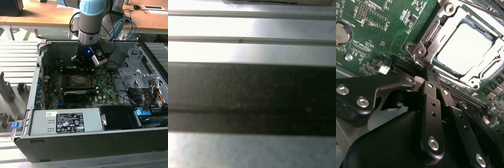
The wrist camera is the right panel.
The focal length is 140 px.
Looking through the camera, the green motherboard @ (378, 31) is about 13.7 cm away.
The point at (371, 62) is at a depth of 15.8 cm.
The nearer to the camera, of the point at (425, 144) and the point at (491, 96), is the point at (425, 144).
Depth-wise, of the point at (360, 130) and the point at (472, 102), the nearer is the point at (360, 130).
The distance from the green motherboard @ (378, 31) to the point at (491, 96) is 15.0 cm.
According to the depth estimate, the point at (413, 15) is 12.8 cm from the camera.
